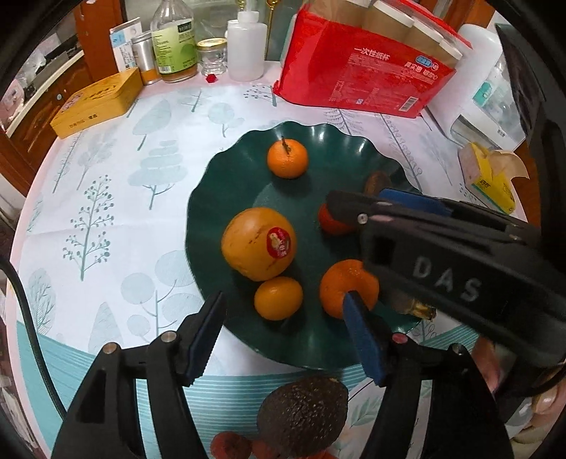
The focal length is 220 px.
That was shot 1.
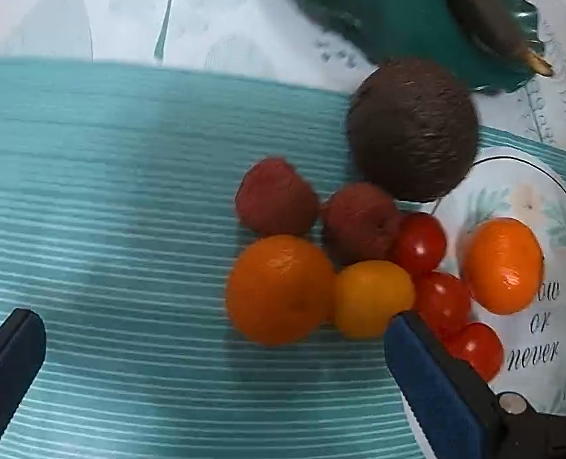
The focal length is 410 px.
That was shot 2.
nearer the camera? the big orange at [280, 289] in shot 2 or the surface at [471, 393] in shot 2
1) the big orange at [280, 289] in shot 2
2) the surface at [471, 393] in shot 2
2
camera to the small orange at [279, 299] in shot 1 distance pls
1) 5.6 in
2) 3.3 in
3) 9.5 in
1
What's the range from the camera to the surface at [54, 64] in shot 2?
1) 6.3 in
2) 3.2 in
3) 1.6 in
1
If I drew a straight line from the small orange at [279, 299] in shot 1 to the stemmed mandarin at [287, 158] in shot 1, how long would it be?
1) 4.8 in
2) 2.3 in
1
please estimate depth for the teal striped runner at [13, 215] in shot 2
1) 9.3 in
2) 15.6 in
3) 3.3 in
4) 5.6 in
4
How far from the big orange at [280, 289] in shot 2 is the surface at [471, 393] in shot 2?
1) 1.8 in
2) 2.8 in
2
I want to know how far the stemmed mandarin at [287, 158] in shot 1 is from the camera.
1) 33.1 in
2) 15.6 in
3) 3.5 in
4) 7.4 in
4
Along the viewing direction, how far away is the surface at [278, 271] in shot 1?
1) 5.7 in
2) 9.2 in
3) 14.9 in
1
